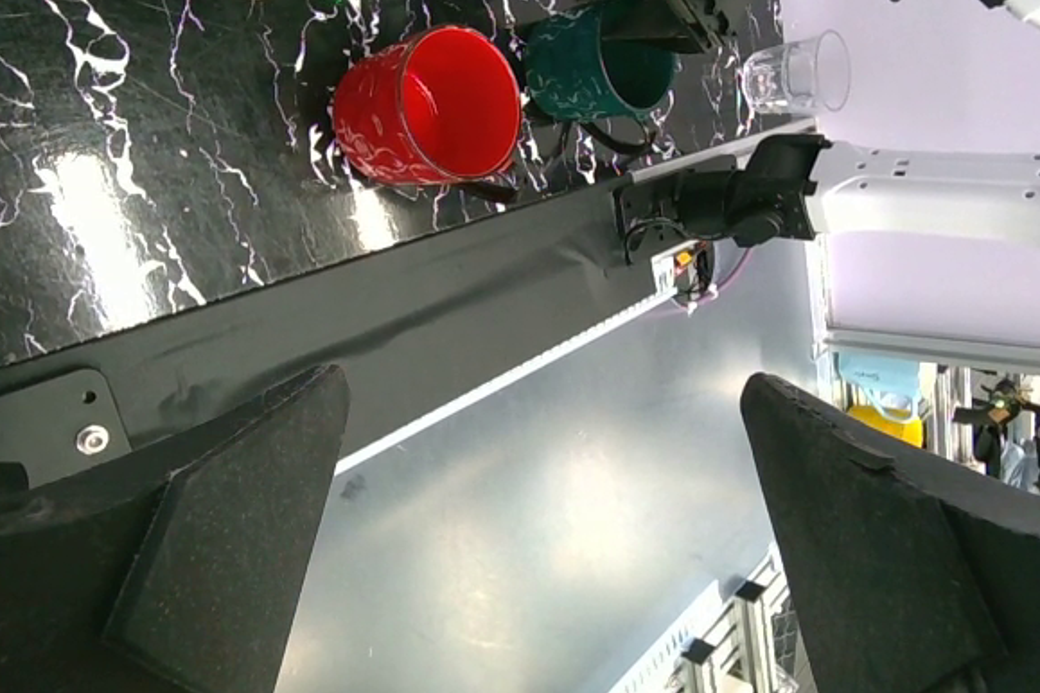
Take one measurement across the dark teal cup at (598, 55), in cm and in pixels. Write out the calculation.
Physical size ≈ 7.9 cm
Edges: (593, 7), (606, 117)
Size in the image = √((606 - 593)² + (117 - 7)²) = 111 px
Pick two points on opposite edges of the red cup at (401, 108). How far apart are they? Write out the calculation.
Physical size ≈ 11.4 cm
Edges: (332, 113), (519, 100)
Size in the image = √((519 - 332)² + (113 - 100)²) = 187 px
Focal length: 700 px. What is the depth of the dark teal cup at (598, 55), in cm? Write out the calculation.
Distance = focal length · physical size / size in the image = 700 · 7.9 / 111 = 49.8 cm
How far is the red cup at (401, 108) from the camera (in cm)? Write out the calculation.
Distance = focal length · physical size / size in the image = 700 · 11.4 / 187 = 42.7 cm
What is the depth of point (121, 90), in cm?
35.3
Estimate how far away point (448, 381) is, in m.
0.51
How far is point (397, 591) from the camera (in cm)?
48.5
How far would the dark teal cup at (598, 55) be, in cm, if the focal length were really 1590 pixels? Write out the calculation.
Distance = focal length · physical size / size in the image = 1590 · 7.9 / 111 = 113.2 cm
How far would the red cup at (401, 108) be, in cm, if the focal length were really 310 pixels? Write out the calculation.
Distance = focal length · physical size / size in the image = 310 · 11.4 / 187 = 18.9 cm
